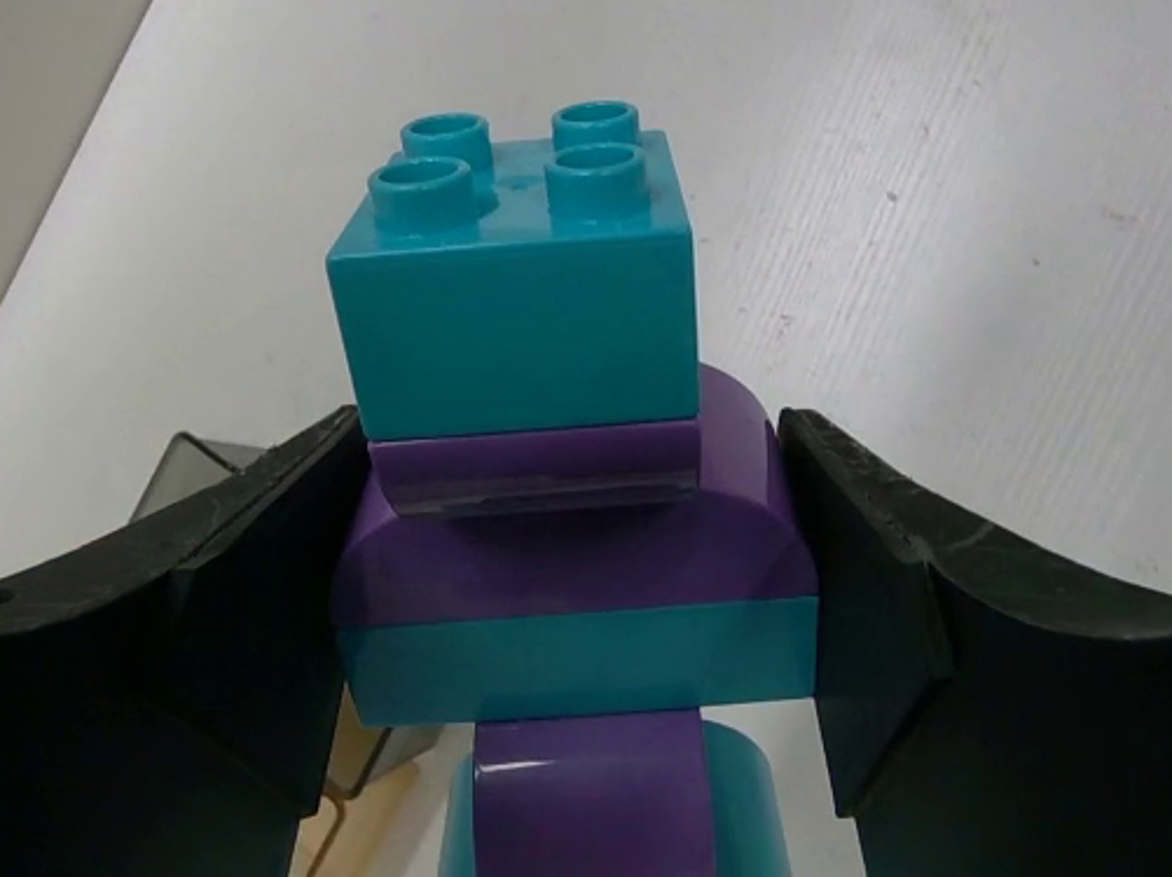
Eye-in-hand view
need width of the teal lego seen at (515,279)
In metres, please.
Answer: My estimate is 0.035 m.
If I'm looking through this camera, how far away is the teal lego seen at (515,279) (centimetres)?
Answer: Roughly 9.0 cm.
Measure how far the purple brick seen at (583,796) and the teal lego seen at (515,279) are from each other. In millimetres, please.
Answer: Somewhere around 69 mm.
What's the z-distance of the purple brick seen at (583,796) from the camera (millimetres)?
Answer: Close to 115 mm.
